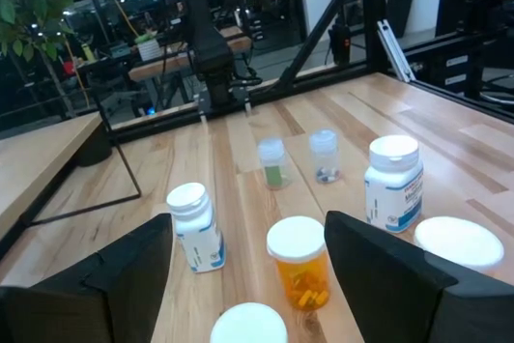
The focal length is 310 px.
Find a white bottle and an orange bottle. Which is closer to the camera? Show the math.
White bottle: at (200, 236), depth ≈ 29.7 cm
Orange bottle: at (295, 240), depth ≈ 23.1 cm
Comparison: 23.1 < 29.7
Answer: orange bottle
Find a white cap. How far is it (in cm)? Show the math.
Position in the image: (249, 324)
Endpoints: (216, 322), (283, 322)
Size in pixels = 283 − 216 = 67 px
Physical size ≈ 4.0 cm
Depth = focal length × physical size / size in pixels = 310 × 4.0 / 67 = 18.5 cm
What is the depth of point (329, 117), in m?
0.567
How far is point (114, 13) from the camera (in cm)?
289.3
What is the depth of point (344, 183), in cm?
38.7
